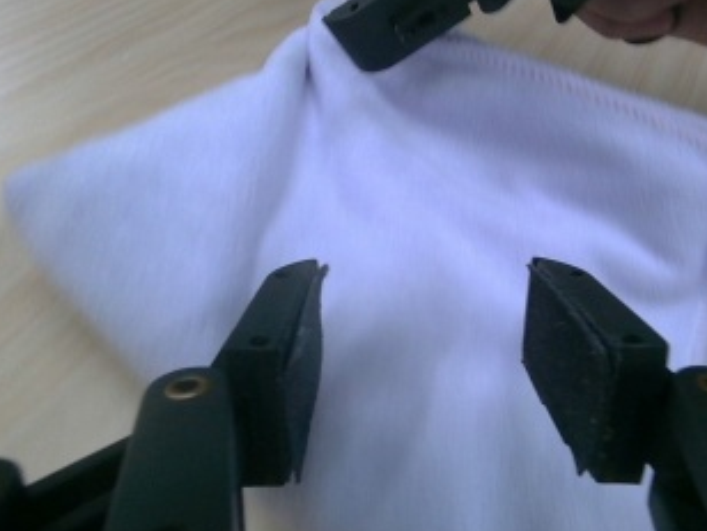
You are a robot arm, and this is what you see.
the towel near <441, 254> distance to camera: 18.5 cm
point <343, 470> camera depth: 13.3 cm
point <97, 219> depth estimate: 15.0 cm
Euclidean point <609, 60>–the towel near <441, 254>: 21.0 cm
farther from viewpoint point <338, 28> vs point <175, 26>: point <175, 26>
